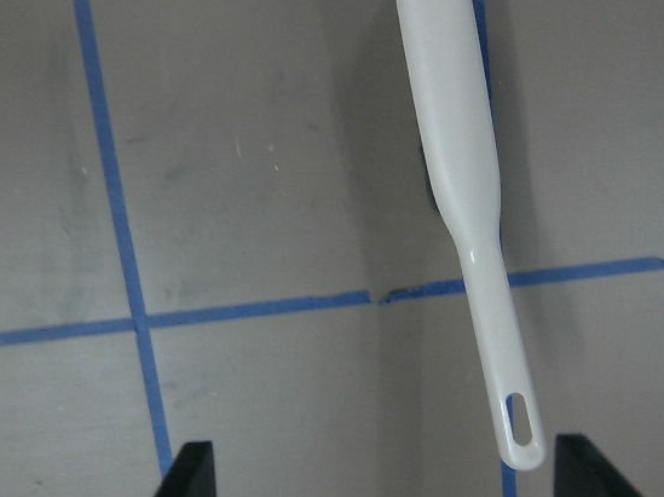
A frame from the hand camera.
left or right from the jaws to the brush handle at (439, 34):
right
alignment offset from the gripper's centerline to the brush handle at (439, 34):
right: 4.0 cm, up: 15.6 cm
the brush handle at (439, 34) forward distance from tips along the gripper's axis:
15.2 cm
